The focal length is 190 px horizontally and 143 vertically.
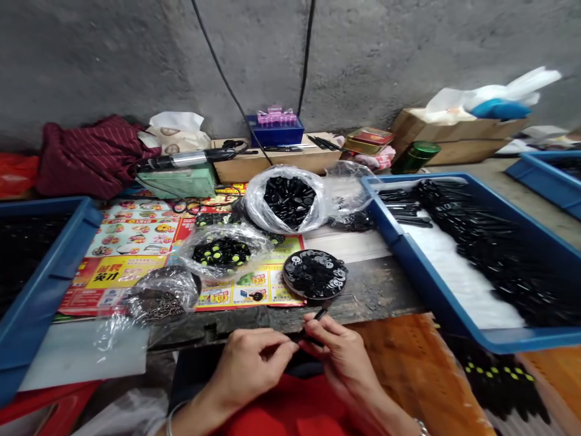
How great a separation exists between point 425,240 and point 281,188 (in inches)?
14.14

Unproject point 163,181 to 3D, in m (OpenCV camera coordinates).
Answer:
(-0.293, -0.111, 0.414)

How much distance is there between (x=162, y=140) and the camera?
45.0 centimetres

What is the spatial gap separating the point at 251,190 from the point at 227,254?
0.177 m

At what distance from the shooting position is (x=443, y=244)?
45.5 centimetres

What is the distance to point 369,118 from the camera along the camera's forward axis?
579mm

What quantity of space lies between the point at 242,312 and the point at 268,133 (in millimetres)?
531

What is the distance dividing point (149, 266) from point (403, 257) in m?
0.504

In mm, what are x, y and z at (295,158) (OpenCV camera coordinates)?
(11, -212, 509)

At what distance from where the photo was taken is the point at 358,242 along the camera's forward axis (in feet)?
1.457

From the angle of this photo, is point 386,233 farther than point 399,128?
No

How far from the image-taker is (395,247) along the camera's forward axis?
41.8 cm

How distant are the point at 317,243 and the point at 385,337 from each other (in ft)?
1.641

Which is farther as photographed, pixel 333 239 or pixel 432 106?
pixel 432 106

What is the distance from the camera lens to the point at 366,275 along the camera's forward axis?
0.394 m

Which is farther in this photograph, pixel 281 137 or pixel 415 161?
pixel 415 161

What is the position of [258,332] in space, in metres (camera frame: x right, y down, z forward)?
(-0.042, 0.192, 0.241)

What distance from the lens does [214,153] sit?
1.378 feet

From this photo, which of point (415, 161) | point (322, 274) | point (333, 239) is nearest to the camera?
point (322, 274)

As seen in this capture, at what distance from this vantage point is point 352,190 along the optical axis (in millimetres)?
427

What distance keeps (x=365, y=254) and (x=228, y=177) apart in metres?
0.421

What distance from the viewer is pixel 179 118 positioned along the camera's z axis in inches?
16.39

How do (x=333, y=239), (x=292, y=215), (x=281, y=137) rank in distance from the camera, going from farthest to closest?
(x=281, y=137) → (x=333, y=239) → (x=292, y=215)
